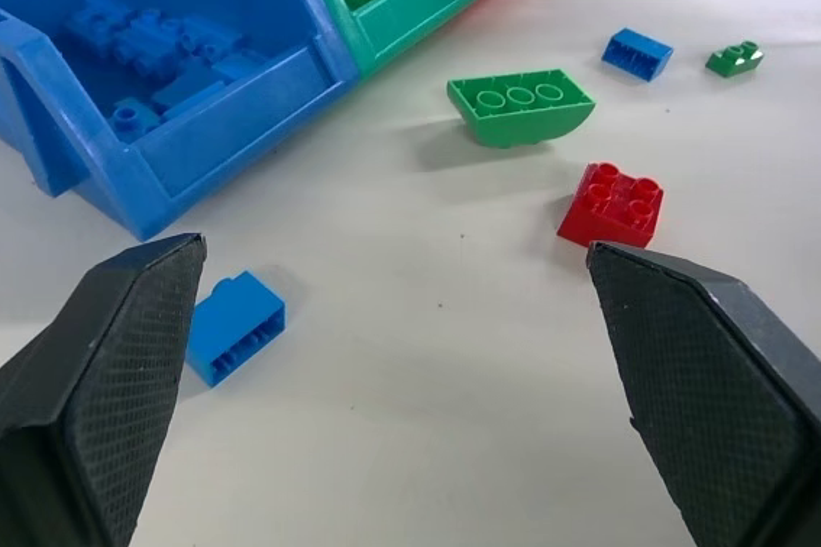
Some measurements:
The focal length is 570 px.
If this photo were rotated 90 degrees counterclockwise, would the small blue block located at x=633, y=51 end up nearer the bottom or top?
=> top
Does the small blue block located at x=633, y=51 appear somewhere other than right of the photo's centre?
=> no
